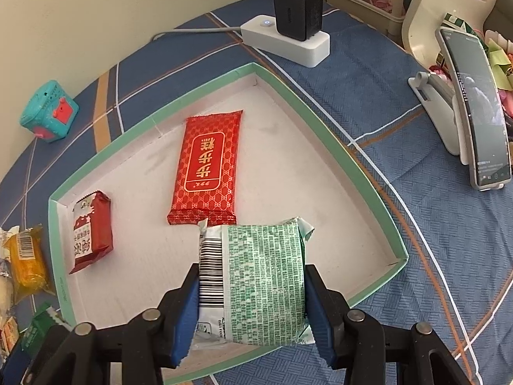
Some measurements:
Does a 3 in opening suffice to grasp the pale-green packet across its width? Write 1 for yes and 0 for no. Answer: 1
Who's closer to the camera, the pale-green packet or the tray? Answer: The closer one is the pale-green packet.
